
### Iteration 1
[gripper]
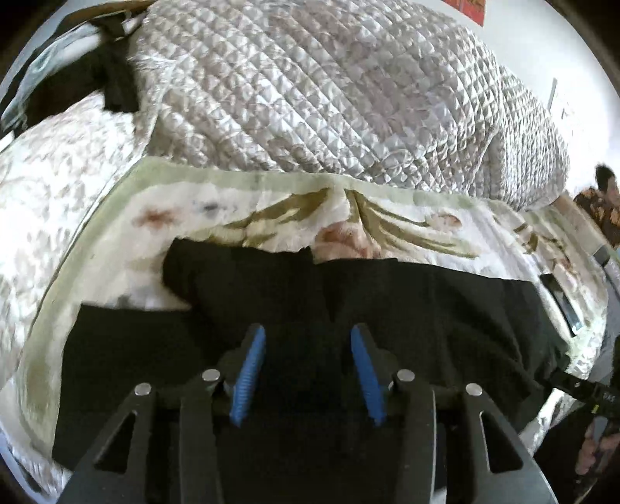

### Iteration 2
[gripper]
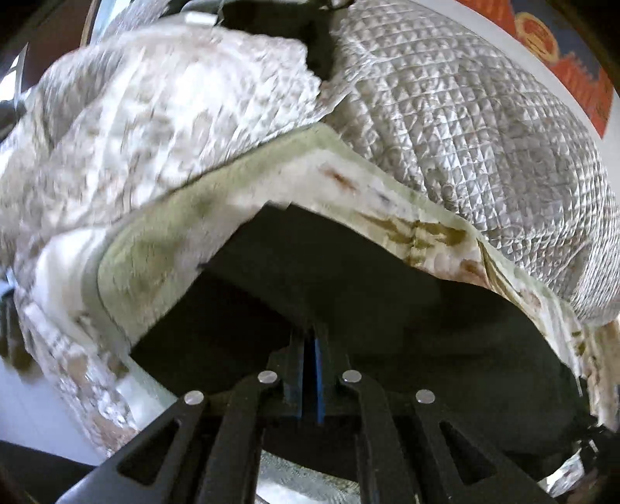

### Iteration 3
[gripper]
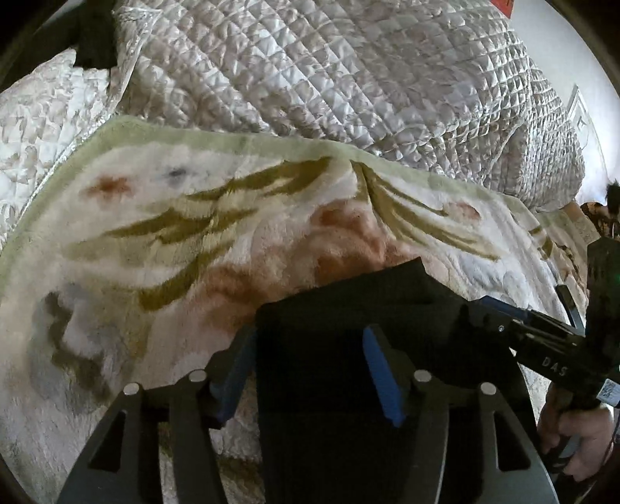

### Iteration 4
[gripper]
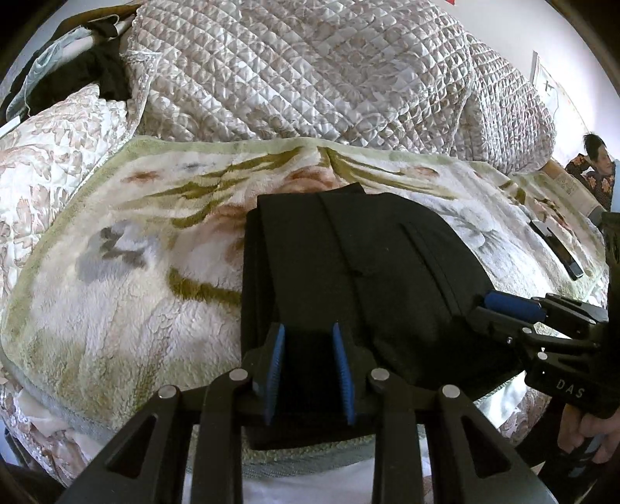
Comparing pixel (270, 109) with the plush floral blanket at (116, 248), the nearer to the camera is the plush floral blanket at (116, 248).
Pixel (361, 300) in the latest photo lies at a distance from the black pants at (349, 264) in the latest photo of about 3 cm.
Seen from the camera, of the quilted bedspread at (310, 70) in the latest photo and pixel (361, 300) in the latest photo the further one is the quilted bedspread at (310, 70) in the latest photo.
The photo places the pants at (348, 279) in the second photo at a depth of 17 cm.
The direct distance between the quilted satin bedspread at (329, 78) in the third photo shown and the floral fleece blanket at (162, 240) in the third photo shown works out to 34 cm.
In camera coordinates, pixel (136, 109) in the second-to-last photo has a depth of 25 cm.
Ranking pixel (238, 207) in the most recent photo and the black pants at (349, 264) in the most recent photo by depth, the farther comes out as pixel (238, 207) in the most recent photo.
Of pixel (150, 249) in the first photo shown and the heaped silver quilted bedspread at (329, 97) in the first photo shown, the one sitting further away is the heaped silver quilted bedspread at (329, 97) in the first photo shown.
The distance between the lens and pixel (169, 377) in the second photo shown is 9 cm.
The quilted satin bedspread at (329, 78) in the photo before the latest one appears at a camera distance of 29 cm.
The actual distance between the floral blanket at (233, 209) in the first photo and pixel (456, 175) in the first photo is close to 56 cm.
